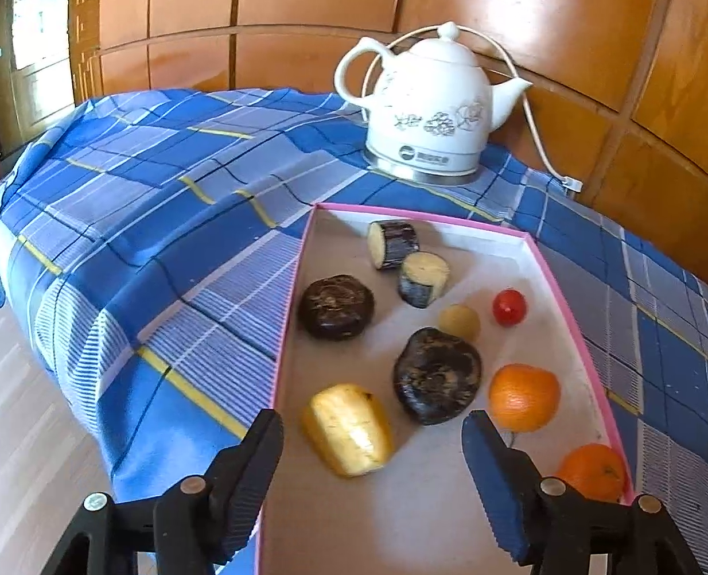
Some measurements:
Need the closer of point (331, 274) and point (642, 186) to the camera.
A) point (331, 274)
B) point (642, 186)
A

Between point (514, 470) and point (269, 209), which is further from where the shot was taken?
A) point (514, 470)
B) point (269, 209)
B

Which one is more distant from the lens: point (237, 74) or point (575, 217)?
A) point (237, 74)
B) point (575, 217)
A

